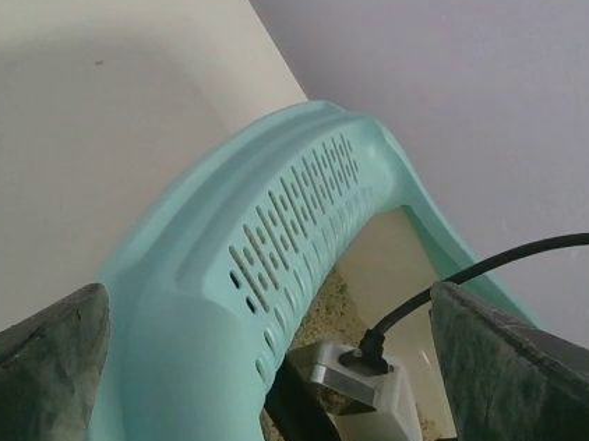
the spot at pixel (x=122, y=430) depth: 155 mm
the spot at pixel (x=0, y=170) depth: 244 mm
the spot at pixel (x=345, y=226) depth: 297 mm
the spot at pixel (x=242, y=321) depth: 188 mm
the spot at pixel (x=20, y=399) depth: 95 mm
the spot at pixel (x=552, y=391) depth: 86 mm
